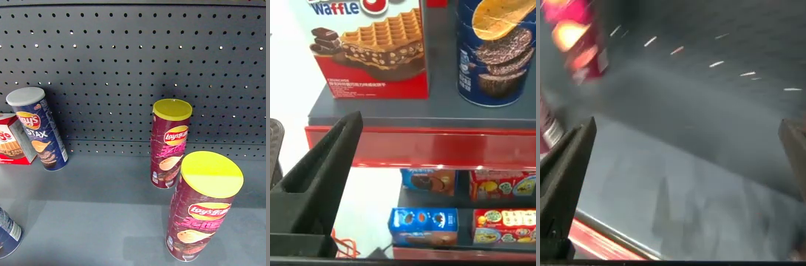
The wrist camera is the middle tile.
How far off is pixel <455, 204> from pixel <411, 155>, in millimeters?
379 mm
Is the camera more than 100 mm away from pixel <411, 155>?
Yes
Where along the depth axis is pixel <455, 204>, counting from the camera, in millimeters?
557 mm
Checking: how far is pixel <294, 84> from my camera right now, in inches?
56.3 in
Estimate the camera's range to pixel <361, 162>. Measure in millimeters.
242 mm
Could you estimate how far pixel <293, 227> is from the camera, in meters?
0.072 m
